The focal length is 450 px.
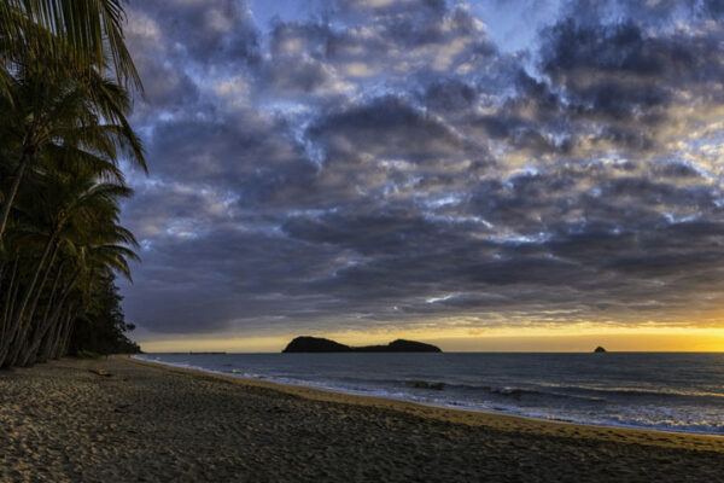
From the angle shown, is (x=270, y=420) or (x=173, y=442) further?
(x=270, y=420)

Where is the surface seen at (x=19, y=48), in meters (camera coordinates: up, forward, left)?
(2.11, 4.95, 3.75)

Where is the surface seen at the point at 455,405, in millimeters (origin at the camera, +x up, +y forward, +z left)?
(-8355, 23078, -4779)

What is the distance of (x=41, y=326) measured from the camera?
86.2ft

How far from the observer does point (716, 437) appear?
1451cm

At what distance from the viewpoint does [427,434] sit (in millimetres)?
10180

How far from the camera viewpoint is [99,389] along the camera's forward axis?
16.2 meters

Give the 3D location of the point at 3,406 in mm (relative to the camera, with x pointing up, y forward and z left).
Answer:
(-3633, 9961, 7918)

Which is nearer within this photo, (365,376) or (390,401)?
(390,401)

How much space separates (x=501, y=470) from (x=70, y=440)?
290 inches

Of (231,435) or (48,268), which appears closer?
(231,435)

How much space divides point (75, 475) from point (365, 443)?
500 cm

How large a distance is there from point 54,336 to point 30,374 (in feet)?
68.7

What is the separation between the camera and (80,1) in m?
3.08

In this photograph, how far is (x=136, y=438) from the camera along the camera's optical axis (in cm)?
849

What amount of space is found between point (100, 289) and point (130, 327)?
29.3 m

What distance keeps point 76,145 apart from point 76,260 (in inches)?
591

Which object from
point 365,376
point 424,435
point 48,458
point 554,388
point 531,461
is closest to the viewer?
point 48,458

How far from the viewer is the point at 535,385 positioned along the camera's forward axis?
132 feet

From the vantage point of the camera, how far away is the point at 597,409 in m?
24.3

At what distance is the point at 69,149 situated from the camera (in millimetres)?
12008

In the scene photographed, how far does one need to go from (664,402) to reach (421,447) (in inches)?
1079

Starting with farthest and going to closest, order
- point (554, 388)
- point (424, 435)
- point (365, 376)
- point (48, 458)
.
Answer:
point (365, 376) > point (554, 388) > point (424, 435) > point (48, 458)
